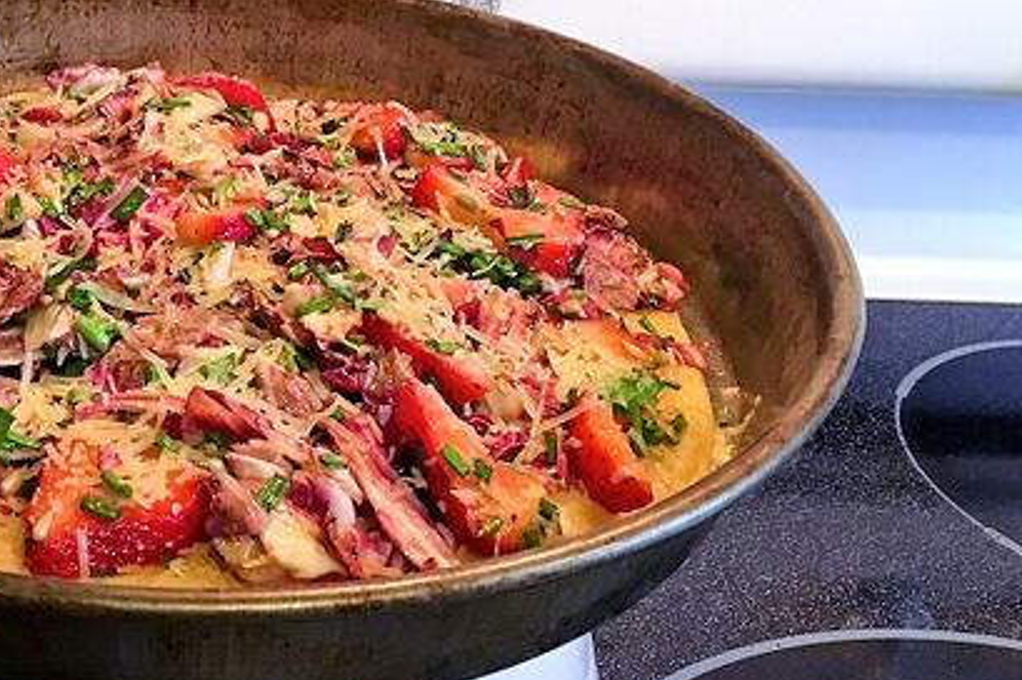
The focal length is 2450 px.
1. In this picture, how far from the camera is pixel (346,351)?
About 54.3cm
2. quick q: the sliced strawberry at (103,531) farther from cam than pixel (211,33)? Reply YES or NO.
NO
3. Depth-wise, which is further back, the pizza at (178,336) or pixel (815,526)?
Pixel (815,526)
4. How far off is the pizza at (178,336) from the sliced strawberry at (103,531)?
About 6.5cm
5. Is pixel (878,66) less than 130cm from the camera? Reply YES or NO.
YES
